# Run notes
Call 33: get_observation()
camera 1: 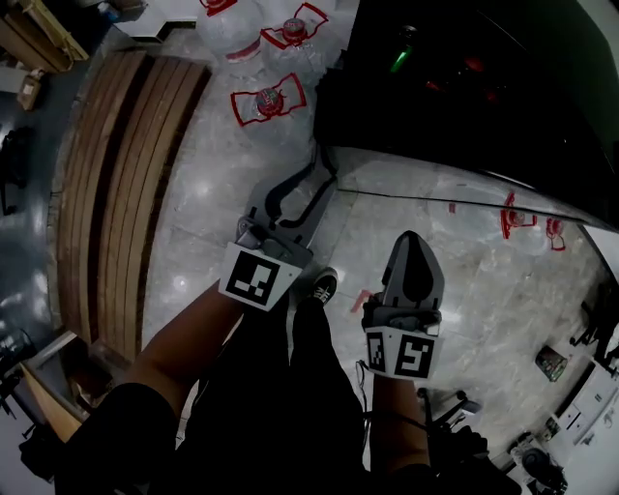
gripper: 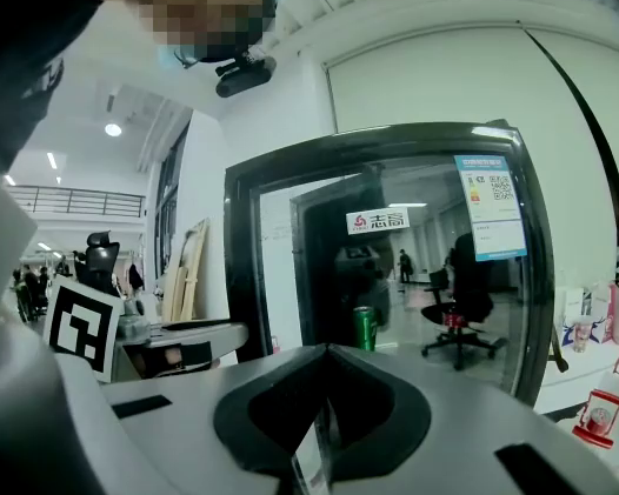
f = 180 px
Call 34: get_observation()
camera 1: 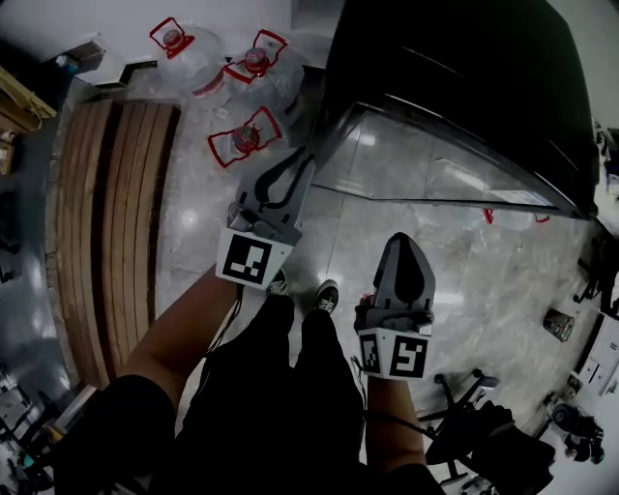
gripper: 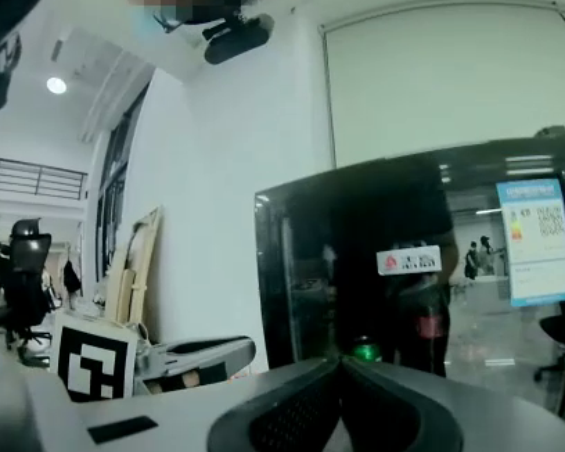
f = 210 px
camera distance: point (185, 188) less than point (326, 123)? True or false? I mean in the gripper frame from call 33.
false
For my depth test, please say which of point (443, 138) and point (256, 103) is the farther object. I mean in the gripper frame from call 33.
point (256, 103)
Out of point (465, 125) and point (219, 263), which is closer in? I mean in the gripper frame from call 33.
point (465, 125)
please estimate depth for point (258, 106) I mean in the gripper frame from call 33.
about 4.3 feet
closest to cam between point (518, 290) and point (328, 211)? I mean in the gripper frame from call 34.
point (518, 290)
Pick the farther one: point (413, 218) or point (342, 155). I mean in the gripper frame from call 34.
point (342, 155)
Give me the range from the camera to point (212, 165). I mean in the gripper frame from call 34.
about 4.2 feet
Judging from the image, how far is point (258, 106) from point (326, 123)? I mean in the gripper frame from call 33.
about 2.5 feet
